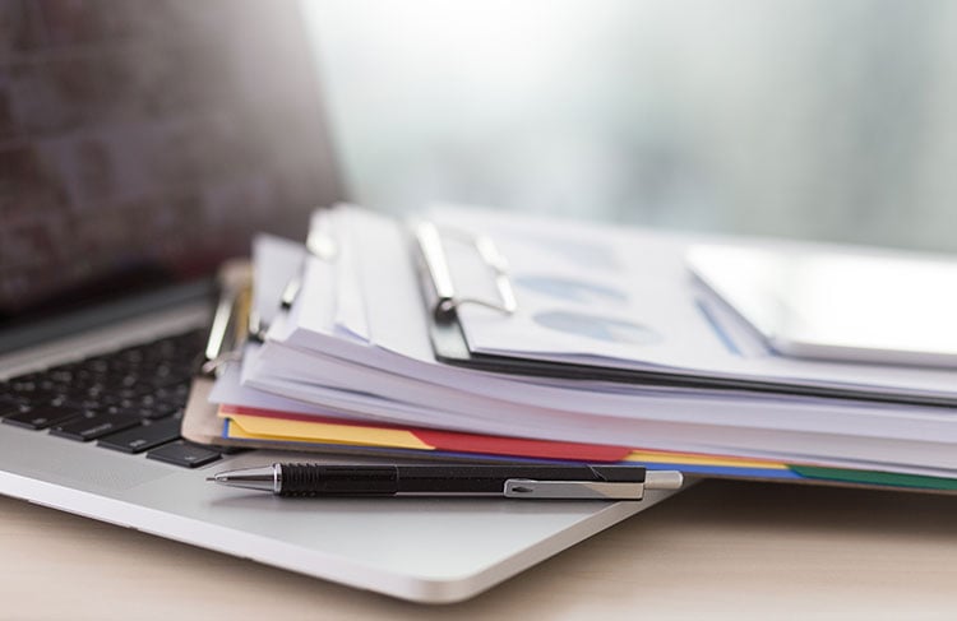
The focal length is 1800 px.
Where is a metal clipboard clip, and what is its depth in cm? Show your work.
Position in the image: (230, 316)
Edges: (215, 374), (243, 262)
Size in the image = √((243 − 215)² + (374 − 262)²) = 115 px
Physical size ≈ 4.6 cm
Distance from the camera = focal length × physical size ÷ size in the image = 1800 × 4.6 ÷ 115 = 72.0 cm
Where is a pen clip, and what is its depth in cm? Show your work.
Position in the image: (572, 490)
Edges: (504, 489), (643, 491)
Size in the image = √((643 − 504)² + (491 − 489)²) = 139 px
Physical size ≈ 4.1 cm
Distance from the camera = focal length × physical size ÷ size in the image = 1800 × 4.1 ÷ 139 = 53.1 cm
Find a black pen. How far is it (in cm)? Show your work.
Position in the image: (456, 482)
Edges: (211, 478), (682, 478)
Size in the image = 682 − 211 = 471 px
Physical size ≈ 13.8 cm
Distance from the camera = focal length × physical size ÷ size in the image = 1800 × 13.8 ÷ 471 = 52.7 cm
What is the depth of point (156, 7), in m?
0.816
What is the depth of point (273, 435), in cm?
55.3
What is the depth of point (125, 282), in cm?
79.5
